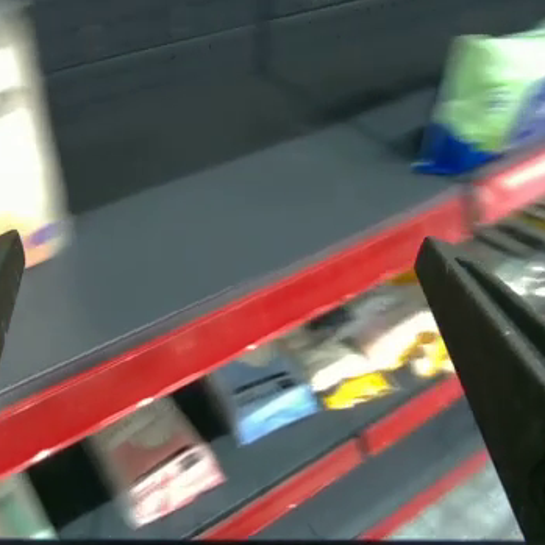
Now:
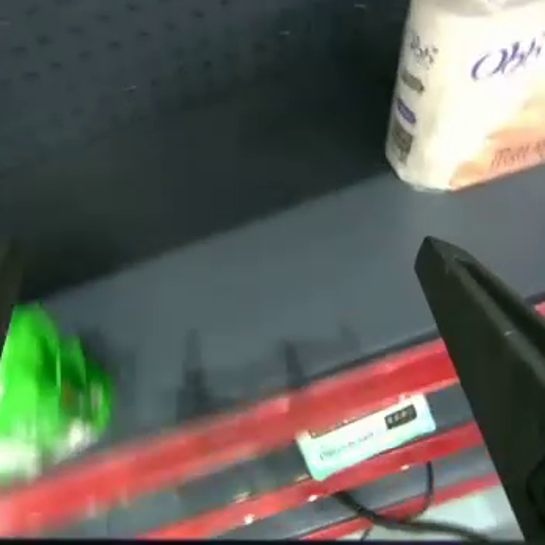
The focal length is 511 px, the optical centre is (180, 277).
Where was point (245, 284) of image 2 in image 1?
out of view
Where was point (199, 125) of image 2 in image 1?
out of view
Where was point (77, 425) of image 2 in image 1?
out of view
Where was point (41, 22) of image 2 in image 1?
out of view
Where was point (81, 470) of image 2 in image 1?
out of view
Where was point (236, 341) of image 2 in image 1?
out of view
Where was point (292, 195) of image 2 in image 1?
out of view
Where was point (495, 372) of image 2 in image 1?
on the gripper
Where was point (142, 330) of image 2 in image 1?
out of view
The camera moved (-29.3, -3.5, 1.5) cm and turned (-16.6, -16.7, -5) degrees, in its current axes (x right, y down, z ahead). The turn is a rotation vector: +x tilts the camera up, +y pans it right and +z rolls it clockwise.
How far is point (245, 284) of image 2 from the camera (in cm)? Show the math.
Match in image 1: out of view, so can't triangulate
Depth ≈ 39.0 cm
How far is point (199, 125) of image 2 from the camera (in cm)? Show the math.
Match in image 1: out of view, so can't triangulate
Depth ≈ 49.4 cm
